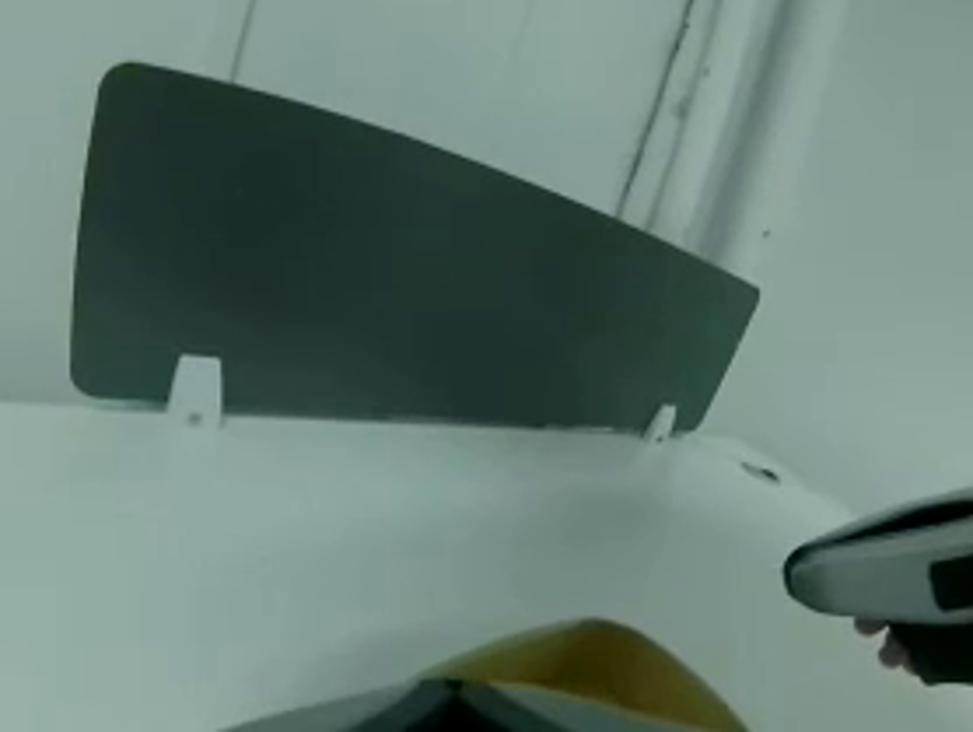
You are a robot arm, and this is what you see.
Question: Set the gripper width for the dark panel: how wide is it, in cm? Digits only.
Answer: 24.0

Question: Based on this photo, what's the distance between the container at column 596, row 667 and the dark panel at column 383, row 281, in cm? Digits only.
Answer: 32.1

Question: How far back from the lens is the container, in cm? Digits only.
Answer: 25.7

